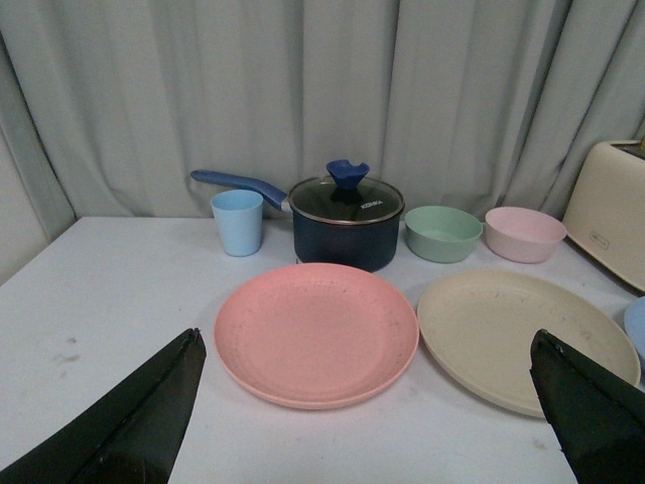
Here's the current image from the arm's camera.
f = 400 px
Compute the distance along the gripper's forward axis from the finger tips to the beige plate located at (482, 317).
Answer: 30.9 cm.
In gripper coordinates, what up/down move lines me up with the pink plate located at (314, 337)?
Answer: Down 25.2 cm.
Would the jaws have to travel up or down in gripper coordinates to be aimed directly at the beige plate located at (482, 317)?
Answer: Down.
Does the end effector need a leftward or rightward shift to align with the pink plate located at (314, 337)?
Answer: Left.
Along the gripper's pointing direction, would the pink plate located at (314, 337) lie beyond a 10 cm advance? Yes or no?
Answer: Yes.
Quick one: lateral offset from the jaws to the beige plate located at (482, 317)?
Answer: Right 19.0 cm.
